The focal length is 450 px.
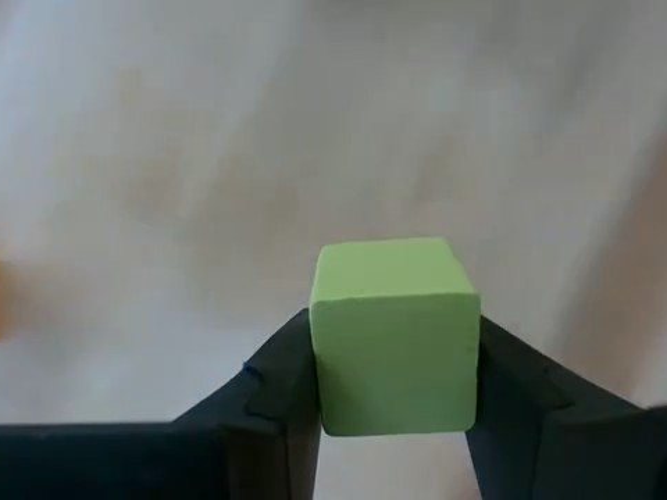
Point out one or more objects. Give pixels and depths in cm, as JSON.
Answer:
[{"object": "light green cube", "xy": [393, 334], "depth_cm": 8.0}]

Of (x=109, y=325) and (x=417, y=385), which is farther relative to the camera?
(x=109, y=325)

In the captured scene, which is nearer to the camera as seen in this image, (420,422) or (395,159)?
(420,422)

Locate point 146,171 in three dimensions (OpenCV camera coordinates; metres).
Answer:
(-0.066, -0.028, 0.161)

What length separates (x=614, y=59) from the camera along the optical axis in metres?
0.155

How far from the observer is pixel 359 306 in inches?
3.12

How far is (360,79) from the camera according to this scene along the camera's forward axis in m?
0.157

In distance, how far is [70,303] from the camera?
166 millimetres

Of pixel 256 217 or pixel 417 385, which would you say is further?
pixel 256 217

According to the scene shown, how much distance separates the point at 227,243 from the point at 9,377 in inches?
3.83

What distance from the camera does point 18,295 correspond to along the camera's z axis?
0.166m

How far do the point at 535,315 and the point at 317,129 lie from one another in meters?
0.105

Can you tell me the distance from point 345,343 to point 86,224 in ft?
0.411

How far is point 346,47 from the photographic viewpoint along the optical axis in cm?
15.6

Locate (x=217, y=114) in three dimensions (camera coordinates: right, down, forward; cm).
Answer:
(-4.1, -4.7, 15.9)

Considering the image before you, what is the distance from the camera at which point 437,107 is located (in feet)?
0.517

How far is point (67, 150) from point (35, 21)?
0.044 m

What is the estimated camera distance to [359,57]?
0.156 meters
